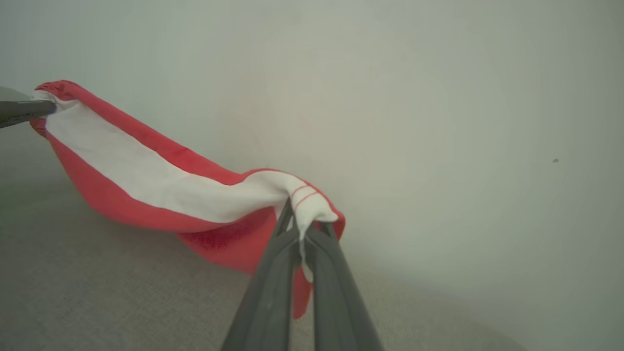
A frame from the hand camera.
Tell me how far into the scene the surface at (x=159, y=53) sits, measured from the camera. 43.0 cm
Find the distance between the surface at (x=99, y=238) and the camera. 22.1 cm
Of the surface at (x=482, y=128) and the surface at (x=369, y=250), which one is farther from the camera? the surface at (x=369, y=250)
Depth estimate for the surface at (x=269, y=116), please. 41.0 cm
How far away does the surface at (x=365, y=199) sit from the point where this was shot? 41.0 cm
Tell me the distance between the camera and the surface at (x=120, y=86). 48.4 cm
